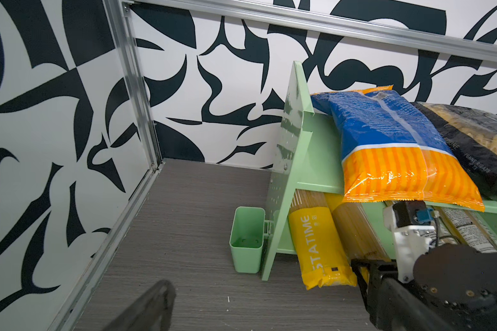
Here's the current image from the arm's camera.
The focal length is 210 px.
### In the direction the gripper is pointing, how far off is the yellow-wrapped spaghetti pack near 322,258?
To be level with the yellow-wrapped spaghetti pack near 322,258, the gripper must still advance 17.5 centimeters.

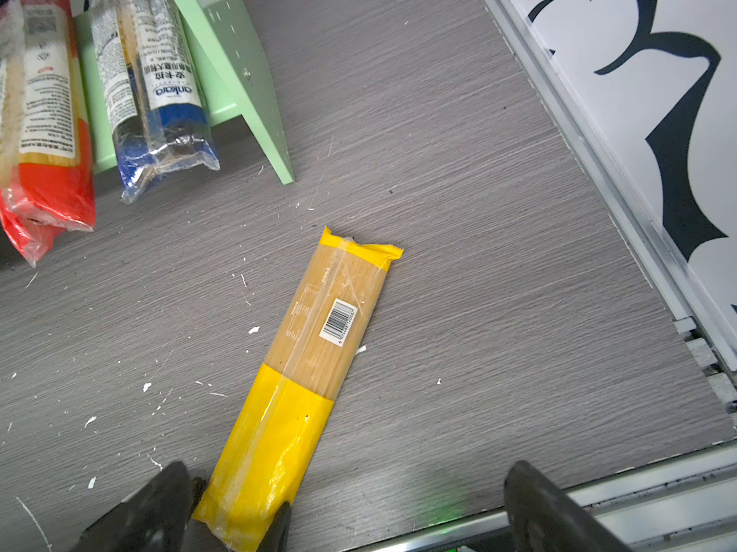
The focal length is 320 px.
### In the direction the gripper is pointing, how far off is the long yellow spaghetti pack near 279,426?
To be level with the long yellow spaghetti pack near 279,426, the gripper must still advance 15.5 centimeters.

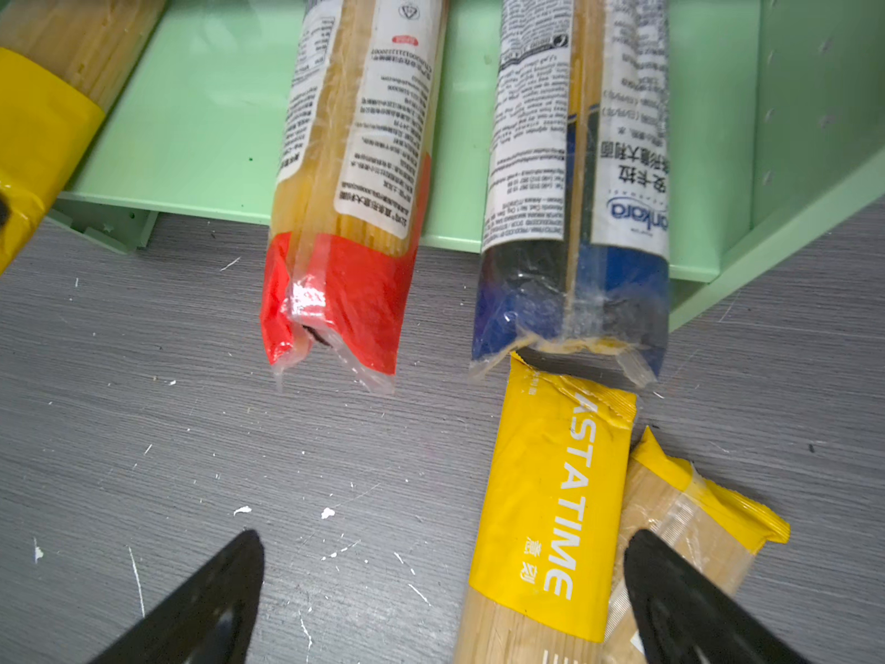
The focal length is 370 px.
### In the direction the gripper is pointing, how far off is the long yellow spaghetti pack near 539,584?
To be level with the long yellow spaghetti pack near 539,584, the gripper must still advance 7.0 centimeters.

